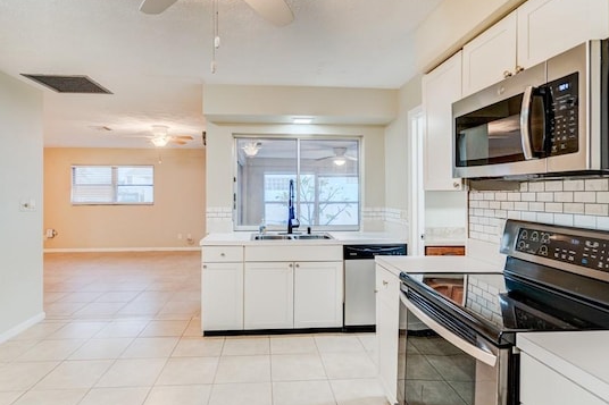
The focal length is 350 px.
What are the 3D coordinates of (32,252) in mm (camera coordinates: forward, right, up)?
(3416, -2737, -499)

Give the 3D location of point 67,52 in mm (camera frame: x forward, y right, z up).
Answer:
(2529, -1798, 1139)

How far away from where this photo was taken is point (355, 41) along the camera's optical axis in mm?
2446

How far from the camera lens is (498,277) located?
1.75 m

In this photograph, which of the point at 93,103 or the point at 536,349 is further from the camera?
the point at 93,103

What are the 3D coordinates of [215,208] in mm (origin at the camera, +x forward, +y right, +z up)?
(3744, -971, -57)

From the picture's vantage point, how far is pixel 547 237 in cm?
155

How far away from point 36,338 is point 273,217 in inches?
99.7

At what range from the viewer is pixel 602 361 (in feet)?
2.96

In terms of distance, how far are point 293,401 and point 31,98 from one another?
3.71 metres

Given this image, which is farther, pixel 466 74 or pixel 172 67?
pixel 172 67

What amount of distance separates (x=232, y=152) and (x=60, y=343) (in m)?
2.37

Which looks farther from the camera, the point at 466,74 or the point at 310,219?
the point at 310,219

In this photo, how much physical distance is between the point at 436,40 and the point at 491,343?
1.65 metres

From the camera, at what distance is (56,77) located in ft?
10.1

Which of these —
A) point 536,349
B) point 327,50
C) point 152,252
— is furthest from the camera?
point 152,252

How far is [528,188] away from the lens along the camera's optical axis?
5.78 ft

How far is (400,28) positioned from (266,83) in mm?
1480

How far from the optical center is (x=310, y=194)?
13.7 feet

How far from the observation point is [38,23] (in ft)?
6.82

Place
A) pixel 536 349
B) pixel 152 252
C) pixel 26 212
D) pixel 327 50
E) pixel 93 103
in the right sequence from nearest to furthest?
pixel 536 349 → pixel 327 50 → pixel 26 212 → pixel 93 103 → pixel 152 252

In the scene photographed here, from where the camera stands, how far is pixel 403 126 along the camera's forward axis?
3506 millimetres

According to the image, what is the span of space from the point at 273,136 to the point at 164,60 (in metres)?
1.50
